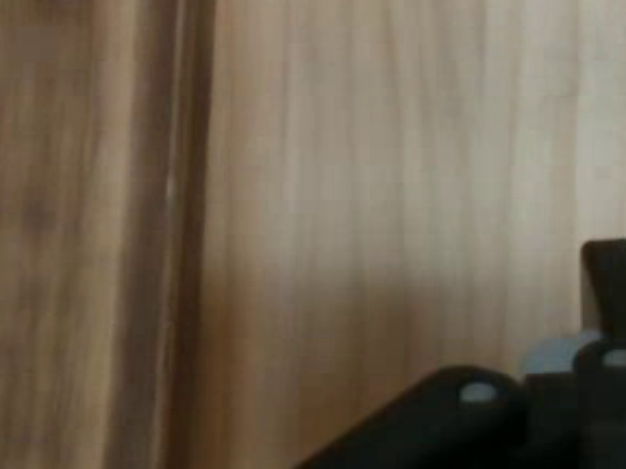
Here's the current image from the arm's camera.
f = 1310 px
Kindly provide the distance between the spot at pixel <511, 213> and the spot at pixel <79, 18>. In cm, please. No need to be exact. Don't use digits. fourteen centimetres
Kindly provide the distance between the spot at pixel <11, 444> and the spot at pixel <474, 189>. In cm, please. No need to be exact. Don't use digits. fifteen centimetres
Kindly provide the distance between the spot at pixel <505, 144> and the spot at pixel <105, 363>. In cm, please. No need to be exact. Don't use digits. fourteen centimetres
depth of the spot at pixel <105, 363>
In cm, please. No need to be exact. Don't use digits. thirty centimetres
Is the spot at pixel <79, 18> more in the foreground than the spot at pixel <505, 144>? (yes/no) yes
